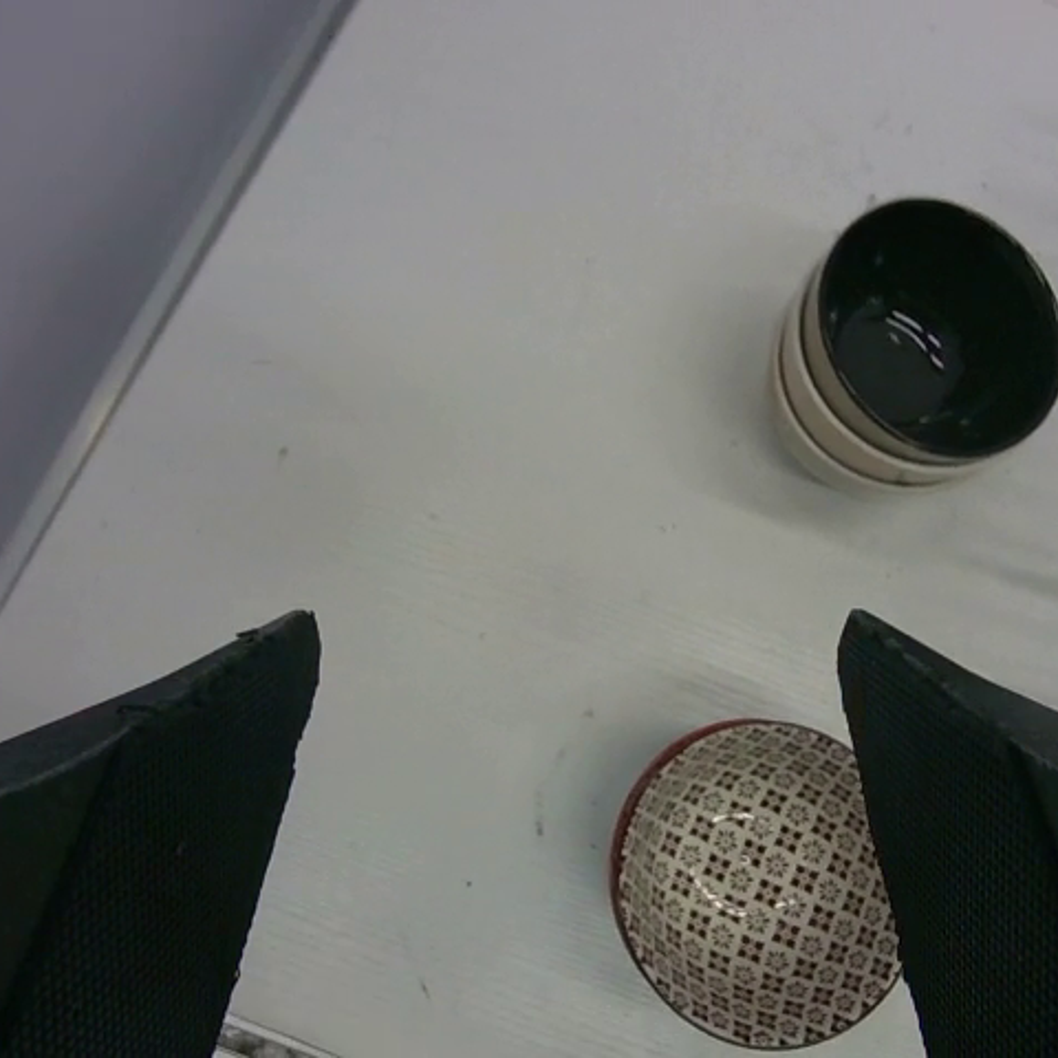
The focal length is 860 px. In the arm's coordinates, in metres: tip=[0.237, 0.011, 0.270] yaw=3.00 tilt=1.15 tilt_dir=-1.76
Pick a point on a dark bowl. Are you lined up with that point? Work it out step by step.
Dark bowl: at (937, 309)
Where the gripper would land if lowered vertically: (534, 756)
Error right in the image: about 0.175 m
Error up in the image: about 0.193 m
Image right, in the arm's axes = (cos(yaw), sin(yaw)) = (cos(3.00), sin(3.00)) = (-0.990, 0.141)
Image up, in the arm's axes = (-sin(yaw), cos(yaw)) = (-0.141, -0.990)
Move = error right * image right + error up * image up = 0.175 * (-0.990, 0.141) + 0.193 * (-0.141, -0.990) = (-0.200, -0.166) m
Goal = tip + move = (0.237, 0.011) + (-0.200, -0.166) = (0.037, -0.155) m
Length of the move = sqrt((-0.200)^2 + (-0.166)^2) = 0.260 m
Lined up (within 0.02 m)? 0.260 >= 0.02, so no
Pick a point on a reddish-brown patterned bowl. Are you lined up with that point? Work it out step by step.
Reddish-brown patterned bowl: at (750, 904)
Where the gripper would land if lowered vertically: (534, 756)
Error right in the image: about 0.092 m
Error up in the image: about -0.063 m
Image right, in the arm's axes = (cos(yaw), sin(yaw)) = (cos(3.00), sin(3.00)) = (-0.990, 0.141)
Image up, in the arm's axes = (-sin(yaw), cos(yaw)) = (-0.141, -0.990)
Move = error right * image right + error up * image up = 0.092 * (-0.990, 0.141) + (-0.063) * (-0.141, -0.990) = (-0.082, 0.075) m
Goal = tip + move = (0.237, 0.011) + (-0.082, 0.075) = (0.155, 0.086) m
Length of the move = sqrt((-0.082)^2 + 0.075^2) = 0.111 m
Lined up (within 0.02 m)? 0.111 >= 0.02, so no
